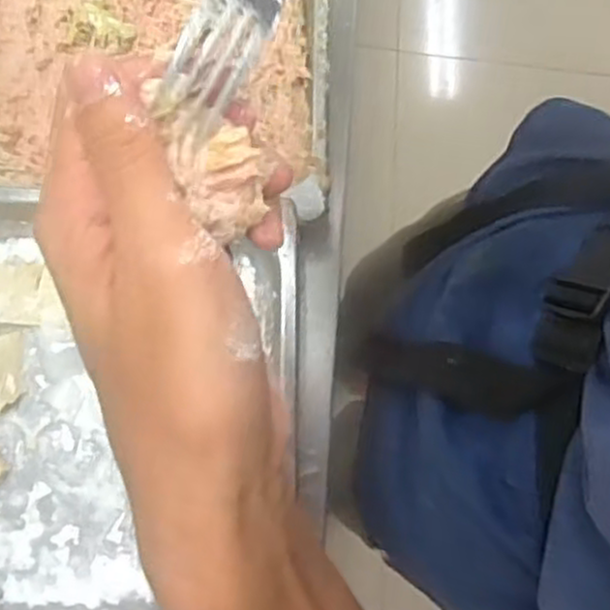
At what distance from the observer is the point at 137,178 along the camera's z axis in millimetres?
194

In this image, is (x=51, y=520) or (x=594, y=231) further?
(x=51, y=520)

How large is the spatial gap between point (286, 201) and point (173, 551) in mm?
404

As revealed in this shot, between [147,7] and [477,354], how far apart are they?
1.320 feet

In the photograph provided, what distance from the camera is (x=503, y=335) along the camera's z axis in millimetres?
446

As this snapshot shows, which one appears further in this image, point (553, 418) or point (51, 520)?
point (51, 520)

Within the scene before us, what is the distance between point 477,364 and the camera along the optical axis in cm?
45.7

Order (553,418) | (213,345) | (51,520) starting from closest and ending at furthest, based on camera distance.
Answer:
1. (213,345)
2. (553,418)
3. (51,520)

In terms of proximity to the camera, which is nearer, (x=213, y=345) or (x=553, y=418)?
(x=213, y=345)

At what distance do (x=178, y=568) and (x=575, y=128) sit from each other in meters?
0.467

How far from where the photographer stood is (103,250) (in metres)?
0.203

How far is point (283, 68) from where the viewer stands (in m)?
0.638

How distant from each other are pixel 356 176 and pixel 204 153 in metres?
1.774

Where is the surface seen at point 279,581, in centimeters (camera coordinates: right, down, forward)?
(-0.9, 7.7, 23.1)

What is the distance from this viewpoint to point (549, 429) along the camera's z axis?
0.416m

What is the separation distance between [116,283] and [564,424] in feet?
0.933

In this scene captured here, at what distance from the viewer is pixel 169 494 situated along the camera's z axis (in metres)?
0.201

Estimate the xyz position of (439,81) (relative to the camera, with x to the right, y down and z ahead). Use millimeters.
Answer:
(323, -547, 1822)

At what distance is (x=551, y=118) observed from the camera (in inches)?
23.58

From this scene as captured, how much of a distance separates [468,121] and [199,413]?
182.5 centimetres

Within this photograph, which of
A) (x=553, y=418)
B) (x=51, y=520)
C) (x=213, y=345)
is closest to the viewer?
(x=213, y=345)

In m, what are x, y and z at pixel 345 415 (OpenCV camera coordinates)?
(0.036, 0.107, 0.804)

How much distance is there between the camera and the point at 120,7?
0.601 m
